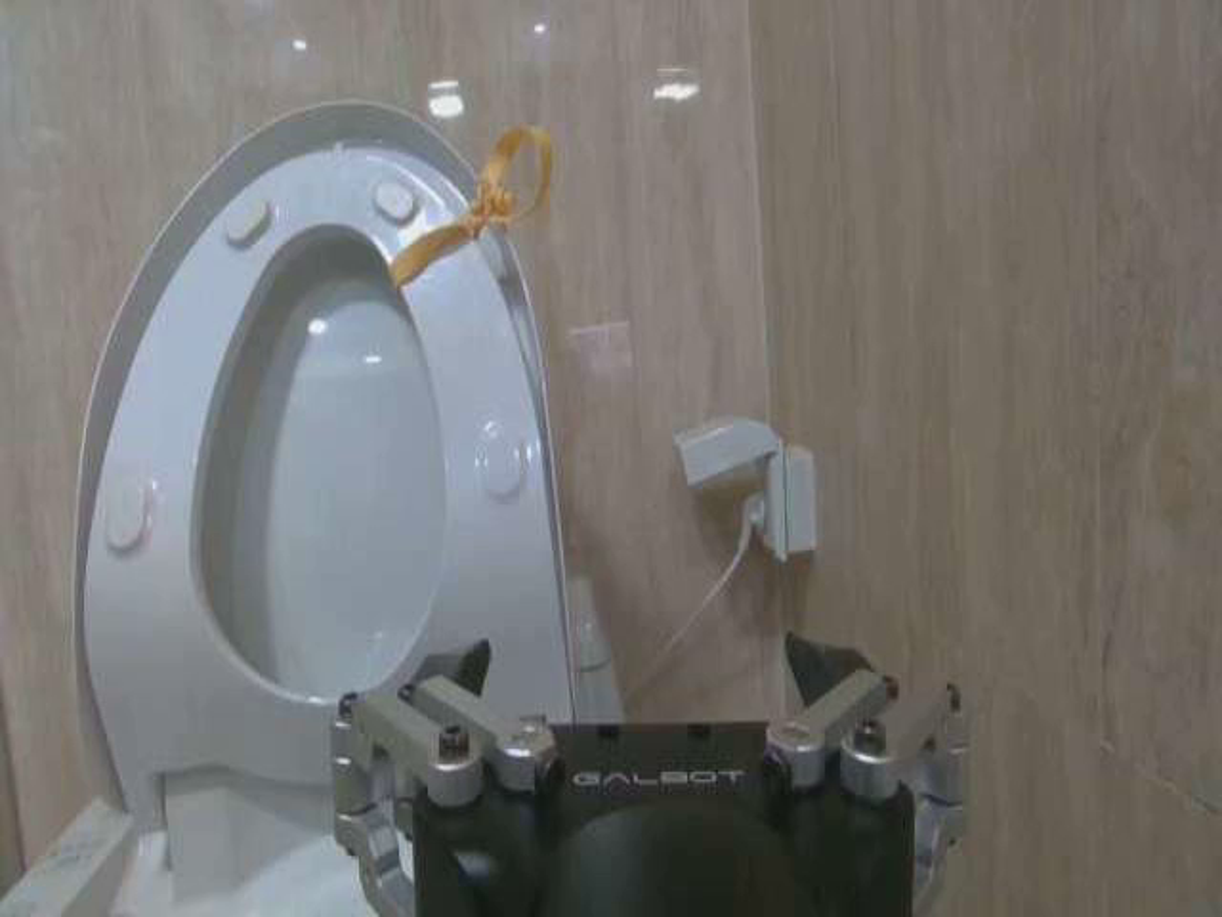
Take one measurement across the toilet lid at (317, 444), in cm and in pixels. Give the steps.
Real span ≈ 36.3 cm
Opposite edges: (82, 496), (542, 396)
Span in the image = √((542 - 82)² + (496 - 396)²) = 471 px
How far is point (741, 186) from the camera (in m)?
0.814
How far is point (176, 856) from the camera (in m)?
0.452
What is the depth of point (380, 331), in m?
0.564
